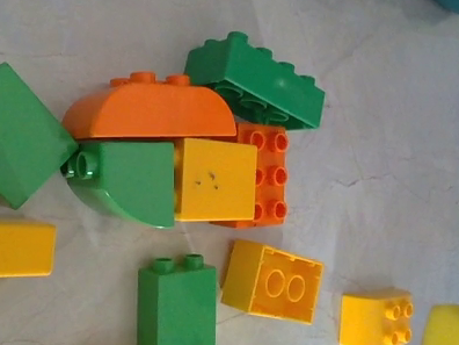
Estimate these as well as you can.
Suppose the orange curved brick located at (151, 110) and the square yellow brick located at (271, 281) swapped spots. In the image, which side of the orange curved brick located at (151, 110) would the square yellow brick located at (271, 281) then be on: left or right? Left.
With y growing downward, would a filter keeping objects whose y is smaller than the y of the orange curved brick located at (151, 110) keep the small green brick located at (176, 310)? No.
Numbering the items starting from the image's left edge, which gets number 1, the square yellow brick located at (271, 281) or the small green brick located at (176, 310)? The small green brick.
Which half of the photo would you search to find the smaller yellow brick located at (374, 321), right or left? Right.
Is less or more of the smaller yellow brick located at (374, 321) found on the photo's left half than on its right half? Less.
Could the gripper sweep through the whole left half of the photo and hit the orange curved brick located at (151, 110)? Yes.
